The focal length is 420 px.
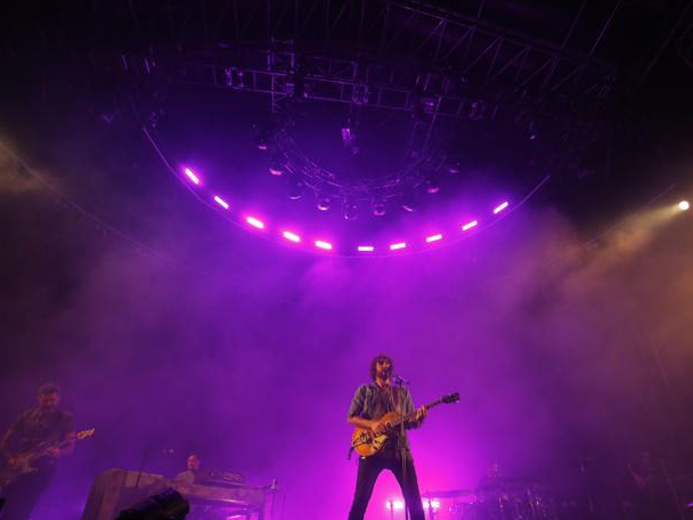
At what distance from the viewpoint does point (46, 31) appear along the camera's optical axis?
21.4 ft

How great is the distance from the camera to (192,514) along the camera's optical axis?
22.5 ft

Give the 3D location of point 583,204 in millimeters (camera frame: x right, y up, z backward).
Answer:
(5498, 1278, -9297)

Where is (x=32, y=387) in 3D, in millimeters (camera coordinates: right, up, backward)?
(-5827, -2395, -8436)

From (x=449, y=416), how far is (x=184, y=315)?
7265 millimetres

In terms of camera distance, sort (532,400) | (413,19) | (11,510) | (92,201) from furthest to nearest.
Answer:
(532,400)
(92,201)
(413,19)
(11,510)

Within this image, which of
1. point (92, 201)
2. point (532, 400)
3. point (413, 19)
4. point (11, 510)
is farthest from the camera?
point (532, 400)

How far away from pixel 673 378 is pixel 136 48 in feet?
39.0

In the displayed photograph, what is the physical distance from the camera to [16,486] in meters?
5.90

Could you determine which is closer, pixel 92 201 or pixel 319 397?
pixel 92 201

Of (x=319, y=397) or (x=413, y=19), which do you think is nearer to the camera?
(x=413, y=19)

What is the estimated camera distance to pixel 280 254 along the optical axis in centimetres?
1160

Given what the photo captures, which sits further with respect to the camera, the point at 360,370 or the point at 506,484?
the point at 360,370

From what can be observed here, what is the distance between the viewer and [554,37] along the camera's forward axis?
22.1 feet

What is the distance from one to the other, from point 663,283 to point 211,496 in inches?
384

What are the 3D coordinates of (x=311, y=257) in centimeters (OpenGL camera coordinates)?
(-91, 7, -1178)

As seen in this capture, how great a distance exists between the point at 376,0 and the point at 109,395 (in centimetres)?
925

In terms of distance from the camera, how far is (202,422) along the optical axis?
1015 cm

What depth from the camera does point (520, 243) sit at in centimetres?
1064

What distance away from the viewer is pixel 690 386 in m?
8.12

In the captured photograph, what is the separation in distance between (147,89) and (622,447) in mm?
12117

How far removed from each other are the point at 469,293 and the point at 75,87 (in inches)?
378

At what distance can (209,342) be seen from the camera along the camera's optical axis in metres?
11.1
